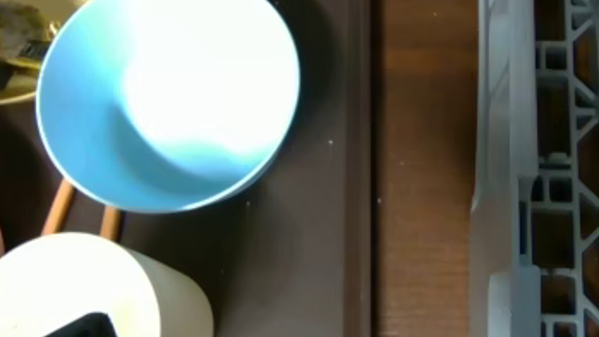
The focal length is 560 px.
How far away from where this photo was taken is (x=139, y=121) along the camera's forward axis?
0.989ft

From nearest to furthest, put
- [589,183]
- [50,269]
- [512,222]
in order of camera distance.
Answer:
[512,222] → [50,269] → [589,183]

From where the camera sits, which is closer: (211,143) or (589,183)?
(589,183)

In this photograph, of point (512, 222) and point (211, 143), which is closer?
point (512, 222)

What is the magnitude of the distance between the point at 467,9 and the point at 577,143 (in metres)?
0.096

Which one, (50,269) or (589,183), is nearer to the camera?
(50,269)

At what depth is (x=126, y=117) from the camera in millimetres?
299

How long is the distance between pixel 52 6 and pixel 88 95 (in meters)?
0.095

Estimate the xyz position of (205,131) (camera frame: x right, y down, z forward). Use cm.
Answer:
(-4.7, -1.9, 29.9)

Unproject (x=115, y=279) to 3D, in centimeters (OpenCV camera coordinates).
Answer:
(-6.4, 3.9, 20.9)

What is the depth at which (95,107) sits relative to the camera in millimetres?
287

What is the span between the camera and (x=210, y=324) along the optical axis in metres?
0.279

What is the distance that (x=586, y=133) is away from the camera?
9.78 inches

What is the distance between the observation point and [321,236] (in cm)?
28.0

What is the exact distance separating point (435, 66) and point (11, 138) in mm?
236

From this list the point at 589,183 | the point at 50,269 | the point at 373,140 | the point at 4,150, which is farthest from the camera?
the point at 4,150

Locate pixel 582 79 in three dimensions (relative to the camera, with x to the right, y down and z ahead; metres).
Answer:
(0.141, -0.044, 0.260)

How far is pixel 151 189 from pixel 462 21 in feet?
0.593

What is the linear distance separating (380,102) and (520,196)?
0.429 ft

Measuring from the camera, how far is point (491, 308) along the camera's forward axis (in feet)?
0.608

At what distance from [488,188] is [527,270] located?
0.056 m

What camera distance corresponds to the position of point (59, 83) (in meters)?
0.271

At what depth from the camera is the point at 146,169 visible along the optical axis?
0.292m
